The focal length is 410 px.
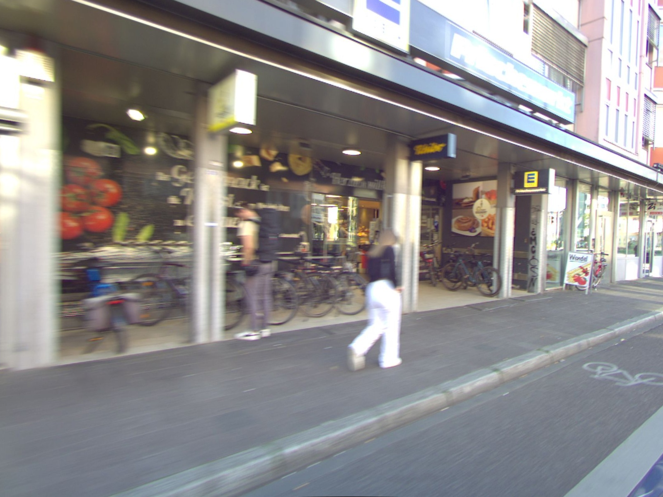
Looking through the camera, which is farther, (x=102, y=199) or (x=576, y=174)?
(x=576, y=174)

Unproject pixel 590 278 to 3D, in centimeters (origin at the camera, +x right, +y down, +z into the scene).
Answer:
(681, 76, 1051)

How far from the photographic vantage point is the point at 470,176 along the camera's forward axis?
38.2 feet

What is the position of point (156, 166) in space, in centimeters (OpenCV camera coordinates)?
(-308, -139, 742)

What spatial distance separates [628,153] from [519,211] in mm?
4393

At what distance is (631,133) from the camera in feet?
39.5

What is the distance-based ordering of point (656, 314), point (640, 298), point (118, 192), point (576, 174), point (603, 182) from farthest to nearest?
point (603, 182), point (576, 174), point (640, 298), point (656, 314), point (118, 192)

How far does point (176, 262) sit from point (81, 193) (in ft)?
7.78

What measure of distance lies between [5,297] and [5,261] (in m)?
0.32

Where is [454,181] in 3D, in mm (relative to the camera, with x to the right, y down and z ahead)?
(3687, -1917, 12097)

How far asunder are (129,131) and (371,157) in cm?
498

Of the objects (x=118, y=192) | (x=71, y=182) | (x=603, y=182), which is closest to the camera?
(x=71, y=182)

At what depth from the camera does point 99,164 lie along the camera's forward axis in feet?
22.6

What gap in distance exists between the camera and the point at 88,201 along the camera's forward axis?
6871 millimetres

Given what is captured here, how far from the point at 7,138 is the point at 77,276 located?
1.82 m

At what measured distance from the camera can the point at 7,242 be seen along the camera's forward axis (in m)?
3.91

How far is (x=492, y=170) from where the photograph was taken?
11007 mm

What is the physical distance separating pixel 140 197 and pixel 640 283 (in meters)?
14.3

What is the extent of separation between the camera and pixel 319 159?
955cm

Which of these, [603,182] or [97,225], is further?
[603,182]

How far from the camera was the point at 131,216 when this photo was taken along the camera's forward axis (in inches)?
285

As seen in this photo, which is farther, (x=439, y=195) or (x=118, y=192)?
(x=439, y=195)

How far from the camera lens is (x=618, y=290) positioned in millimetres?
10928
